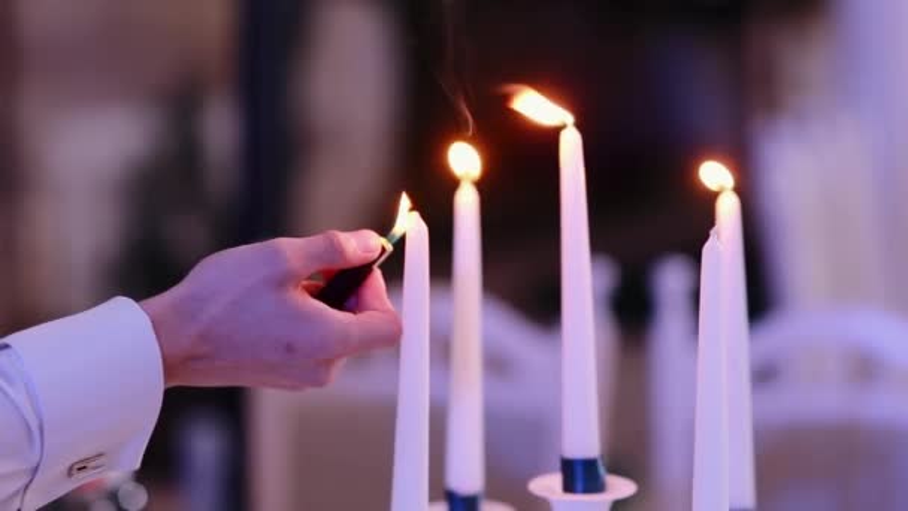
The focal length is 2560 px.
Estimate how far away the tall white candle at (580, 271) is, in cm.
161.6
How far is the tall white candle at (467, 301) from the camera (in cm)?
166.6
